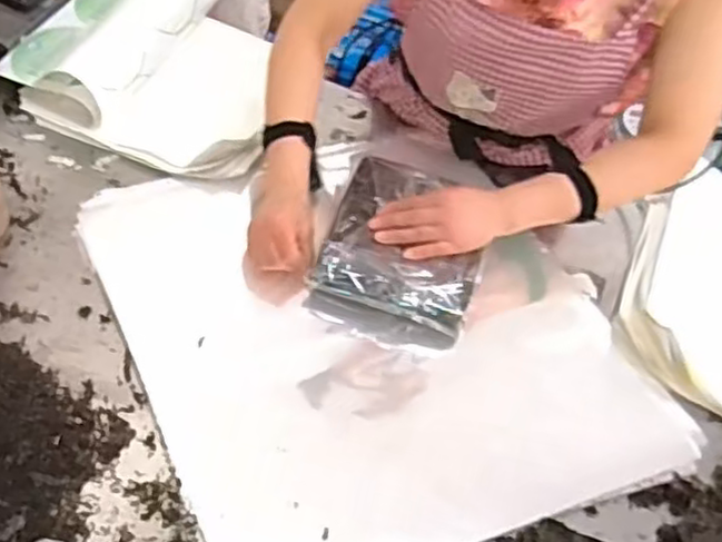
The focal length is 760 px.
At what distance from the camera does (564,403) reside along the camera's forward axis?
922 mm

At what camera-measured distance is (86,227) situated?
0.94 m

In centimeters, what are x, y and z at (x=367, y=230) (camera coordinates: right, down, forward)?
(0.3, -4.5, 95.1)

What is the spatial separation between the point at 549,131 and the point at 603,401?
0.39 meters

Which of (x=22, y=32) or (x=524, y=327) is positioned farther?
(x=22, y=32)

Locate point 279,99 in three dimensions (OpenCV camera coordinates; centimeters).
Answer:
(-10.8, -21.6, 100.1)

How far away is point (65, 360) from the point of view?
2.659 ft

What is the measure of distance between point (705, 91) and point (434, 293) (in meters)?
0.38

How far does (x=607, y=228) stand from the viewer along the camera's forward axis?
117.7 cm

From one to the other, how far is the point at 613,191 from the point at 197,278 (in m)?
0.52

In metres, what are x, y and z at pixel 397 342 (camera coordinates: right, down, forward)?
(0.041, 0.090, 0.959)

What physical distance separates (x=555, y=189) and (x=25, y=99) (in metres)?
0.72

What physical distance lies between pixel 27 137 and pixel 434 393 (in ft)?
2.16

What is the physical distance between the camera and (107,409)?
78.4cm

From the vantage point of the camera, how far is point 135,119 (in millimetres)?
1075

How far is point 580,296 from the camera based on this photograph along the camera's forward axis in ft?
3.52

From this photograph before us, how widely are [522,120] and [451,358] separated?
359 mm

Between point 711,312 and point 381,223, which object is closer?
point 381,223

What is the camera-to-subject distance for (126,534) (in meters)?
0.70

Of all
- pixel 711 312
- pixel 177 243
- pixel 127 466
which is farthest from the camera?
pixel 711 312

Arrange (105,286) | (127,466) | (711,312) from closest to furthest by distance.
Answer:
(127,466) < (105,286) < (711,312)

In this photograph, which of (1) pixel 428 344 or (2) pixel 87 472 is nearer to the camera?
(2) pixel 87 472

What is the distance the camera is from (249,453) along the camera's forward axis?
2.601 feet
